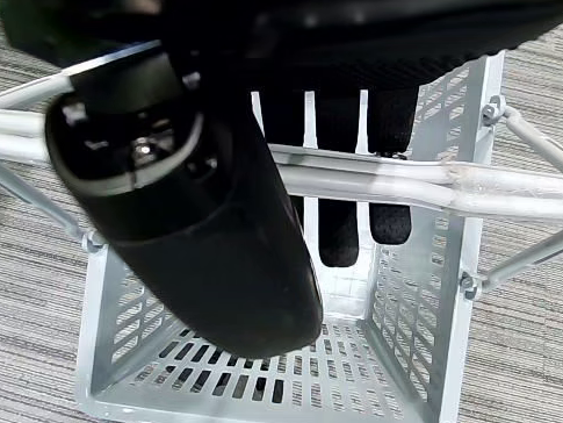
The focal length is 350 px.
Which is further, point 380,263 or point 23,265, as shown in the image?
point 23,265

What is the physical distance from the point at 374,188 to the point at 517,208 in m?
0.047

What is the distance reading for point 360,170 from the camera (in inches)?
4.07

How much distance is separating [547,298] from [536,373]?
0.122 metres

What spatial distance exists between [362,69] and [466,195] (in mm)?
63

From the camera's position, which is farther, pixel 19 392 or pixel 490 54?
pixel 19 392

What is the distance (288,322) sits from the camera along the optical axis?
8.7 cm

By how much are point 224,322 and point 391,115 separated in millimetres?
85

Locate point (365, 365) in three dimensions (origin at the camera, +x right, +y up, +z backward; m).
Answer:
(0.080, -0.147, -0.335)

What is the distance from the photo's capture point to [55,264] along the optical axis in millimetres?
608

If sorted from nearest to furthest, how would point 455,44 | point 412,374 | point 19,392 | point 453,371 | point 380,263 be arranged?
1. point 455,44
2. point 453,371
3. point 412,374
4. point 380,263
5. point 19,392

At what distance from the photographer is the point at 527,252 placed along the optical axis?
185 mm

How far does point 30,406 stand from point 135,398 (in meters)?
0.429

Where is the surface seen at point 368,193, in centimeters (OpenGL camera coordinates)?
(2.7, 0.6, -10.4)

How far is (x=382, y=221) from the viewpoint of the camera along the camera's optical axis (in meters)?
0.136

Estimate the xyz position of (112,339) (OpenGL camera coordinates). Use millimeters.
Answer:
(-127, -96, -279)

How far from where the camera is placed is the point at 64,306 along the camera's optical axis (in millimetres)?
592

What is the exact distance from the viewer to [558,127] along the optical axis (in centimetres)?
63.3

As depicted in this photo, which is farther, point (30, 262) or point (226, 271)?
point (30, 262)

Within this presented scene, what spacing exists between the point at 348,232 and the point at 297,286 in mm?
62

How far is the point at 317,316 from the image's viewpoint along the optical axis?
9.6cm

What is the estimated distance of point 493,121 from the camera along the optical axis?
210 millimetres

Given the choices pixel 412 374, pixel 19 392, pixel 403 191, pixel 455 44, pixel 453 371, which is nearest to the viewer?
pixel 455 44
